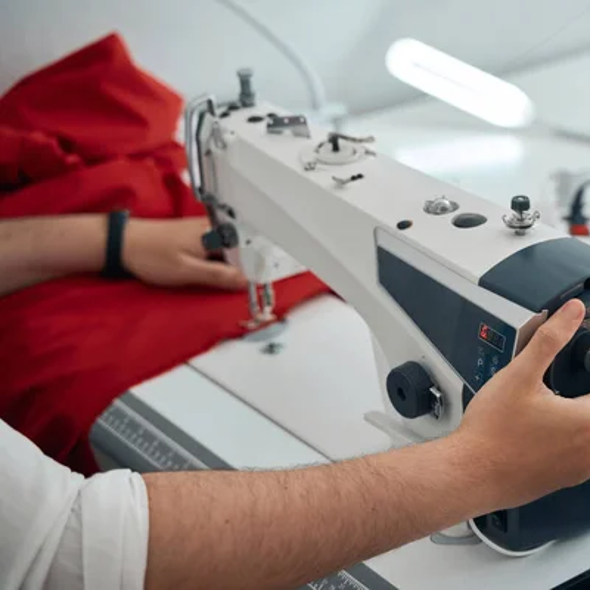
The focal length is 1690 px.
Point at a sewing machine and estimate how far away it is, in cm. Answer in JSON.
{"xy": [421, 283], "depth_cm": 125.6}
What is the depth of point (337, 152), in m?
1.369
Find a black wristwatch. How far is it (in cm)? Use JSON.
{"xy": [115, 245], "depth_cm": 162.7}
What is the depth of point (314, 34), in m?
2.066
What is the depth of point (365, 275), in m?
1.315
